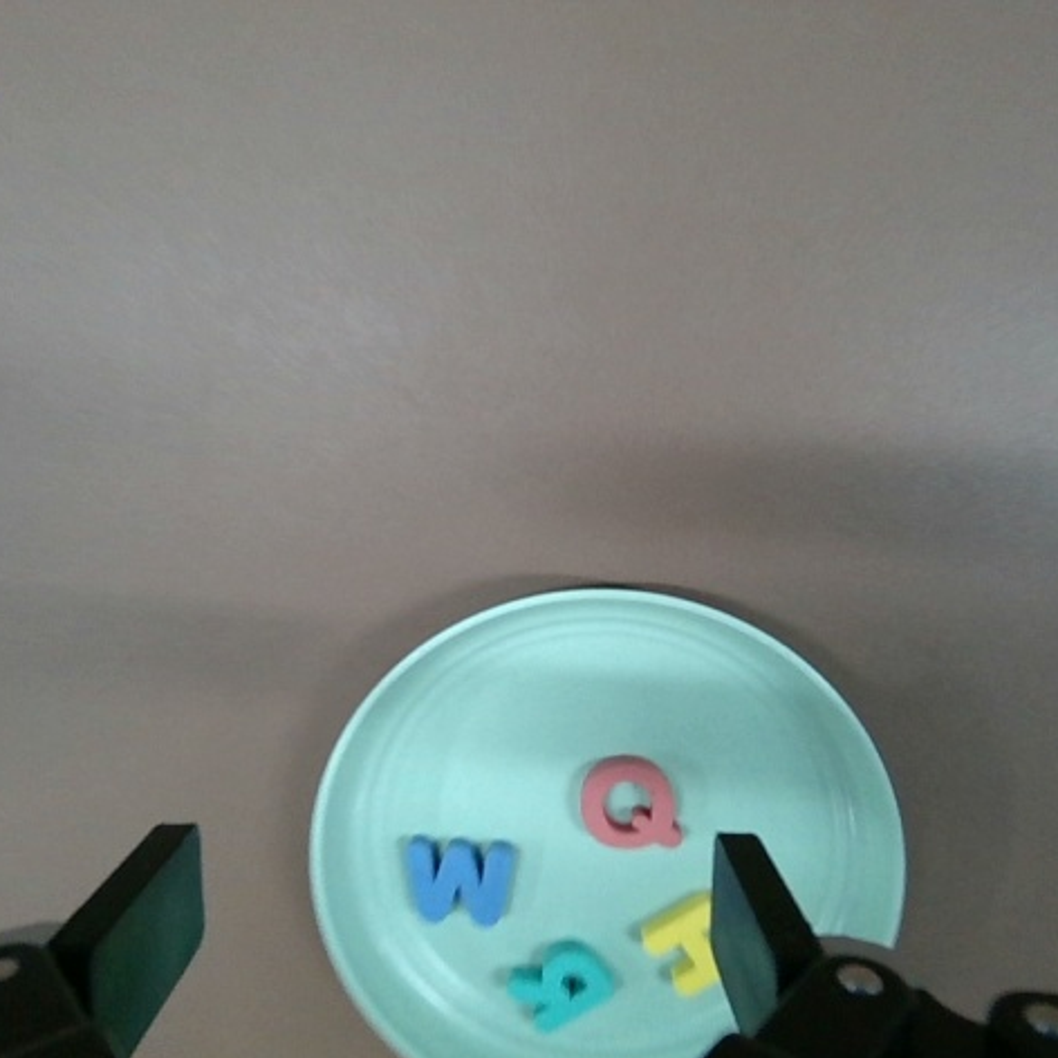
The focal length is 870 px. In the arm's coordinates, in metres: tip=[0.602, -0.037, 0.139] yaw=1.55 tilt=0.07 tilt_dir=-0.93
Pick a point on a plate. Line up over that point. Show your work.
Plate: at (530, 718)
Where the gripper would land: (508, 669)
Gap right in the picture ~ 0.007 m
Gap up in the picture ~ -0.019 m
Picture right, in the arm's axes = (cos(yaw), sin(yaw)) = (cos(1.55), sin(1.55)) = (0.021, 1.000)
Picture up, in the arm's axes = (-sin(yaw), cos(yaw)) = (-1.000, 0.021)
Move = gap right * picture right + gap up * picture up = 0.007 * (0.021, 1.000) + (-0.019) * (-1.000, 0.021) = (0.019, 0.007) m
Target = tip + move = (0.602, -0.037) + (0.019, 0.007) = (0.621, -0.030) m
Distance to move = sqrt(0.019**2 + 0.007**2) = 0.02025 m
Lined up before moving (within 0.02 m)? 0.02025 >= 0.02, so no
